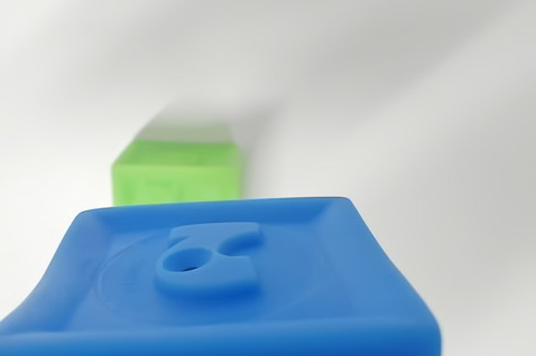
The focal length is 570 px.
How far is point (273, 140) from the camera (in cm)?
28.7
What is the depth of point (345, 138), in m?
0.286
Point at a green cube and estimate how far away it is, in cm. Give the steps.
Location: (156, 171)
Edge pixels: (112, 173), (240, 167)
Size in the image = √((240 - 112)² + (173 - 167)²) = 128 px
True size ≈ 5.4 cm
Distance from the camera = focal length × true size / size in the image = 570 × 5.4 / 128 = 24.0 cm
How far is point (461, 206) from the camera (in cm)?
29.6
